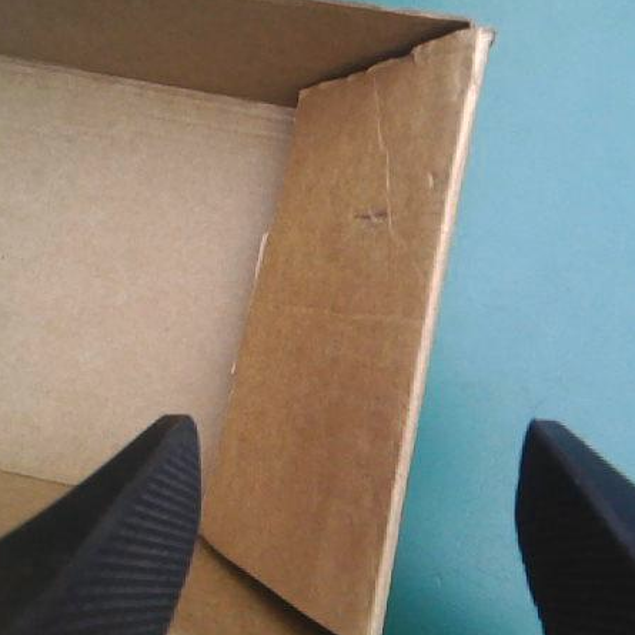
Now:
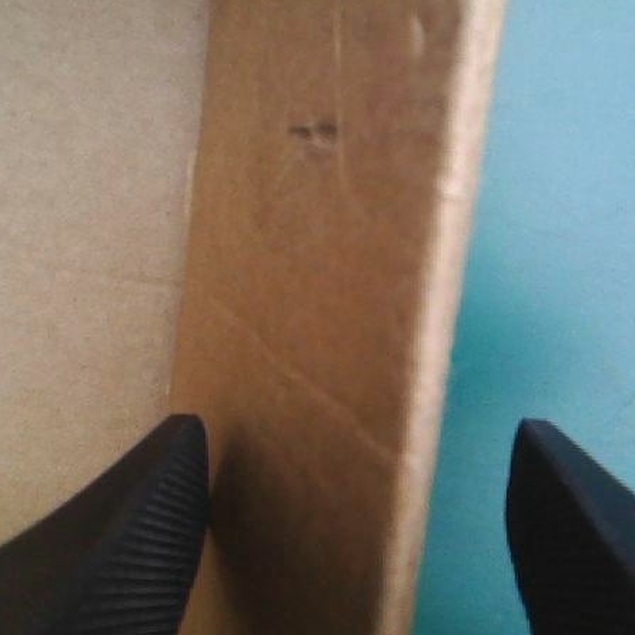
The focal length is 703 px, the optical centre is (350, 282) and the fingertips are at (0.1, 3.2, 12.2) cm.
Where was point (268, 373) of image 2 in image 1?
[338, 323]
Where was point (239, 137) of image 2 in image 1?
[313, 222]
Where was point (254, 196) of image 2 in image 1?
[326, 248]
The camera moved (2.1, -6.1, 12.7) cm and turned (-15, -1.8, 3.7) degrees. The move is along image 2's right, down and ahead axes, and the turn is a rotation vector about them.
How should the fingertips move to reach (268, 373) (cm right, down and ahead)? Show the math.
In image 1: (338, 323)
Lens distortion: small
With the camera's turn undone = (338, 323) rotated by (15, 1.8, -3.7) degrees = (357, 137)
Shift in y = 137 - 373 = -236 px
Pixels from centre = 137 - 282 = -145 px
Depth = (focal length × move down - pixels from centre × move ahead) / shift = (703 × (-6.1) - (-145) × 12.7) / (-236) = (-4288.3 - (-1841.5)) / (-236) = -2446.8 / (-236) = 10.4 cm
Right of the camera = (x - centre x) × depth / focal length = (268 - 350) × 10.4 / 703 = -1.2 cm
Down from the camera = (y - centre y) × depth / focal length = (373 - 282) × 10.4 / 703 = 1.3 cm
From the fingertips = (right, down, depth) - fingertips = (-1.2, 1.3, 10.4) - (0.1, 3.2, 12.2) = (-1.3, -1.9, -1.8) cm
Between the fingers? no
